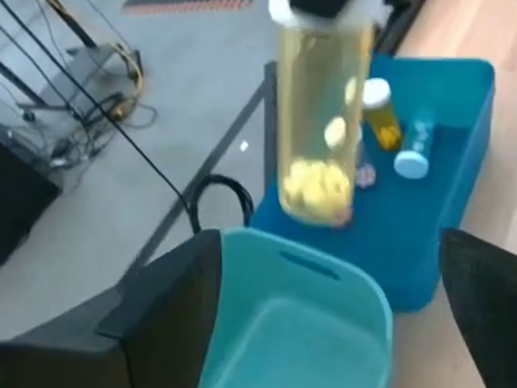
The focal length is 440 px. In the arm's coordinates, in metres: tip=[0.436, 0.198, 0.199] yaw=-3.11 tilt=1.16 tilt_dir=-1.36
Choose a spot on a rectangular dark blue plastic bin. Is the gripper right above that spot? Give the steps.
Rectangular dark blue plastic bin: at (441, 149)
Spot straight below the gripper: below the image
Gap right in the image ≈ 0.046 m
Gap up in the image ≈ 0.209 m
Image right, in the arm's axes = (cos(yaw), sin(yaw)) = (cos(-3.11), sin(-3.11)) = (-1.000, -0.032)
Image up, in the arm's axes = (-sin(yaw), cos(yaw)) = (0.032, -1.000)
Move = gap right * image right + gap up * image up = 0.046 * (-1.000, -0.032) + 0.209 * (0.032, -1.000) = (-0.039, -0.210) m
New position = tip + move = (0.436, 0.198) + (-0.039, -0.210) = (0.397, -0.012) m
Distance to move = sqrt((-0.039)^2 + (-0.210)^2) = 0.214 m
Lined up (within 0.02 m)? 0.214 >= 0.02, so no
